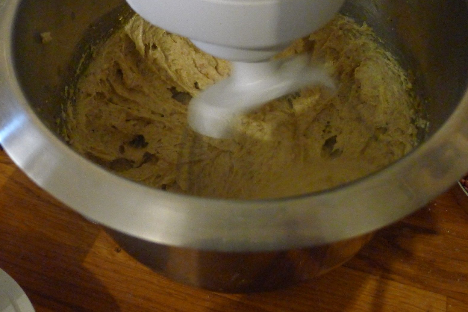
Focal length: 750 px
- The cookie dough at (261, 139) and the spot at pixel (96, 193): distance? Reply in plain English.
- Straight line: 12.8 cm.
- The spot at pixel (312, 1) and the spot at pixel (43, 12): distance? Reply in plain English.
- Straight line: 14.9 cm.
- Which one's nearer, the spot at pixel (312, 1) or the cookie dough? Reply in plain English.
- I'd say the spot at pixel (312, 1).
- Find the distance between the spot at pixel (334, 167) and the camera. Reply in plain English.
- That's 38.4 cm.
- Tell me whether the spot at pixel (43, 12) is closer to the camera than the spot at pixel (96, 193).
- No.
